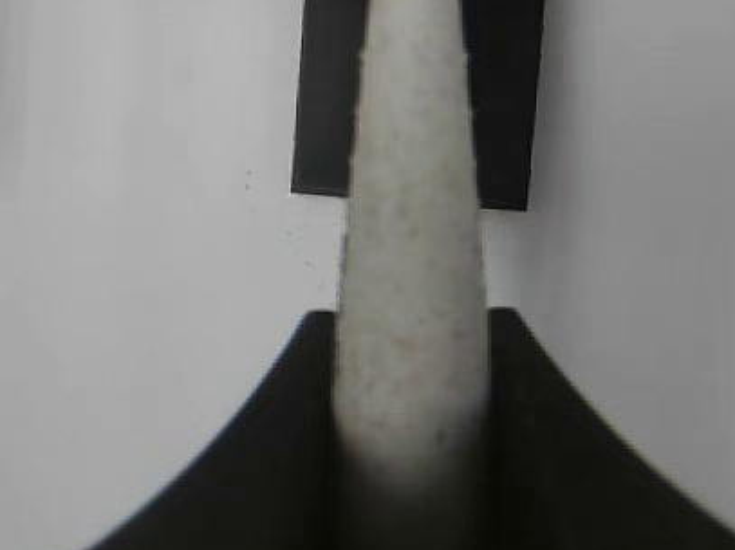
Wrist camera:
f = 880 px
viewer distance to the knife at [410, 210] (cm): 10.3
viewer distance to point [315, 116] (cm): 28.2
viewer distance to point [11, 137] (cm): 28.9
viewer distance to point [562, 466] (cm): 8.1
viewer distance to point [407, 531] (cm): 9.2
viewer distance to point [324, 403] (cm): 9.6
